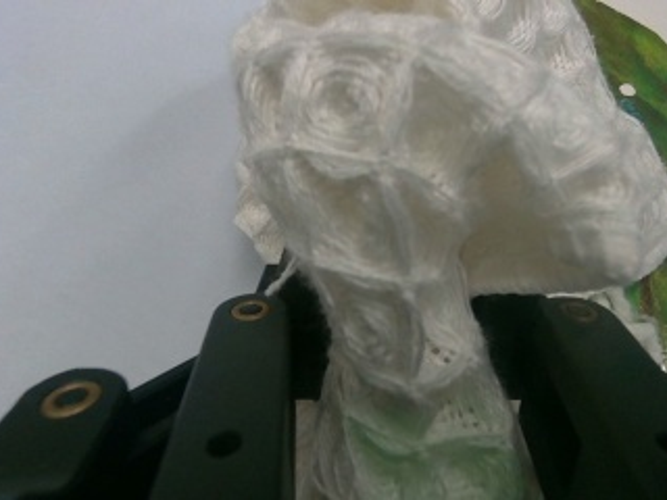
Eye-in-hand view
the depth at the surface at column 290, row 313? 8.2 centimeters
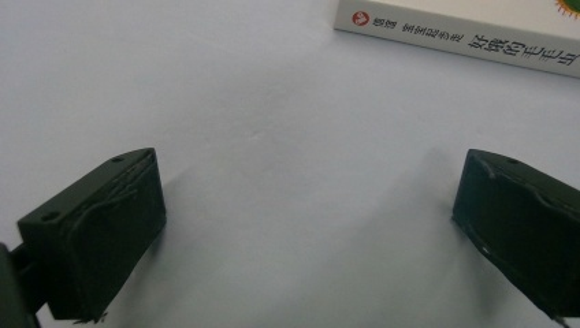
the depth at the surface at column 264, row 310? 8.6 centimeters
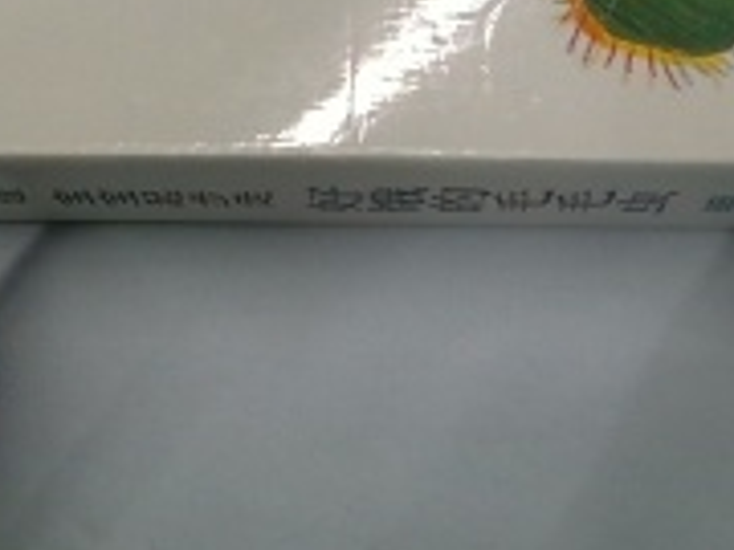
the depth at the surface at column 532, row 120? 9.0 centimeters
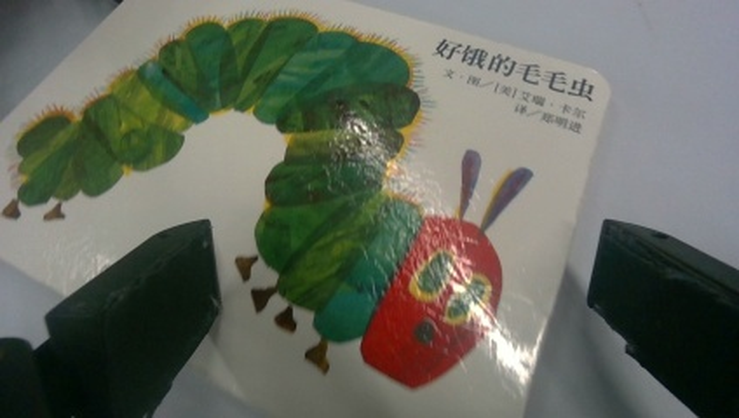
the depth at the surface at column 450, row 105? 11.6 centimeters
